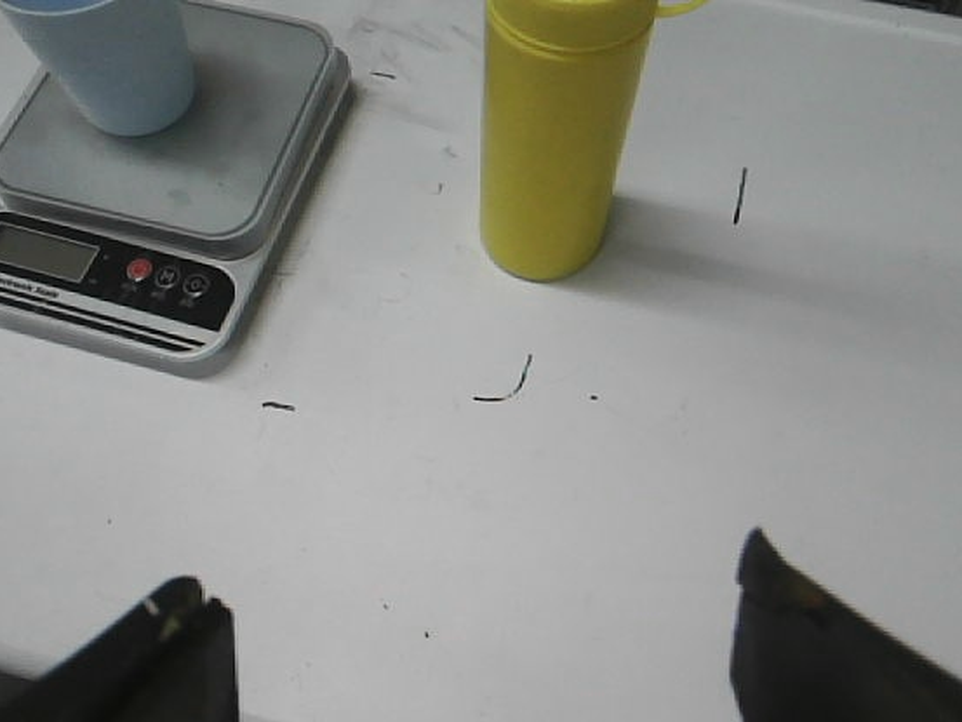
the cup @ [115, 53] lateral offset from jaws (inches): left by 6.0
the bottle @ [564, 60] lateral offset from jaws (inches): right by 1.2
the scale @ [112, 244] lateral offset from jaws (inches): left by 6.8
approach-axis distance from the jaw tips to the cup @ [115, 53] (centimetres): 29.5
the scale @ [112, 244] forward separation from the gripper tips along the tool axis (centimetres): 31.3
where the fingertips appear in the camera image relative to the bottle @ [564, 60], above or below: below
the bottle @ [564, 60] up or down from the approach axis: up
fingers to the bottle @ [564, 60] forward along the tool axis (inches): 9.0
